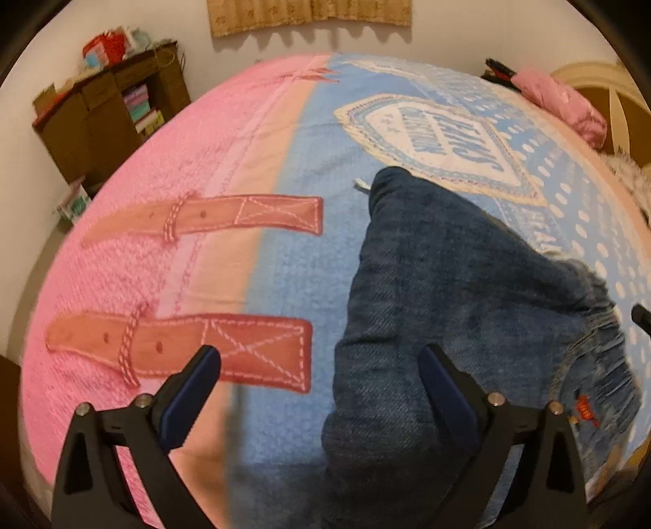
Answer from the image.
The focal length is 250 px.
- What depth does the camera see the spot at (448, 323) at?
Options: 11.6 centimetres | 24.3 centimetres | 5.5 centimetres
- 11.6 centimetres
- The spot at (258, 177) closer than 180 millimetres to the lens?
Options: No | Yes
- No
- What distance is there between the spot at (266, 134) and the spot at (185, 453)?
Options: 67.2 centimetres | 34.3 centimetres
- 34.3 centimetres
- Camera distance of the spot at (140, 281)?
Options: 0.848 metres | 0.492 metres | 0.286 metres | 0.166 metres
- 0.166 metres
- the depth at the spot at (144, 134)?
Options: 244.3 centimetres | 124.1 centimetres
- 124.1 centimetres
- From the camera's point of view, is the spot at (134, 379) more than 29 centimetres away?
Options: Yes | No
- No
